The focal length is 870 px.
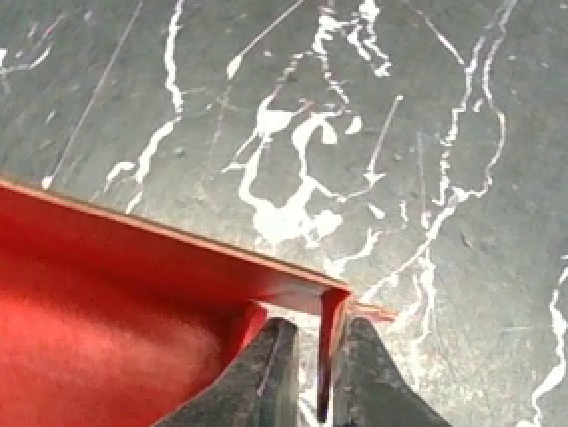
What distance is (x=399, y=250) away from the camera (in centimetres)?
25.5

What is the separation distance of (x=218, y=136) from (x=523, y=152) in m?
0.094

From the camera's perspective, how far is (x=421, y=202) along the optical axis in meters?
0.259

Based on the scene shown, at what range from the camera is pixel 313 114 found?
0.848 ft

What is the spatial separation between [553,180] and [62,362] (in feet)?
0.506

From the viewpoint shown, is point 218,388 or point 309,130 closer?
point 218,388

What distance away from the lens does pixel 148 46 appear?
255 mm

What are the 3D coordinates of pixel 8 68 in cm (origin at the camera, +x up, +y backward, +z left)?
(4.0, -24.9, 7.6)

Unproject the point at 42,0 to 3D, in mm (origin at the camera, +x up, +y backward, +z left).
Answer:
(60, -253, 68)

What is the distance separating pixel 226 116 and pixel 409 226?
0.063 metres

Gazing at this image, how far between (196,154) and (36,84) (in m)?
0.048

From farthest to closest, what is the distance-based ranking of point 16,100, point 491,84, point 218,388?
1. point 491,84
2. point 16,100
3. point 218,388

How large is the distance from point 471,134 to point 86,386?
0.439ft

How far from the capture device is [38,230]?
0.184 m

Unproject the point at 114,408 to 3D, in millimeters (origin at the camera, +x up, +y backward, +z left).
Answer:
(-51, -232, 44)

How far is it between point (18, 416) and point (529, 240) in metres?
0.154

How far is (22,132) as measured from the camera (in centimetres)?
24.7

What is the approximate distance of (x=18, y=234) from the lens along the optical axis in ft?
0.649

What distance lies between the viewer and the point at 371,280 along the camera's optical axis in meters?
0.253

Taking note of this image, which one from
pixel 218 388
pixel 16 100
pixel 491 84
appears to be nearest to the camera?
pixel 218 388

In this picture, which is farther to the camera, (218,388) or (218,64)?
(218,64)

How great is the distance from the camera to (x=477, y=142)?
0.866 feet
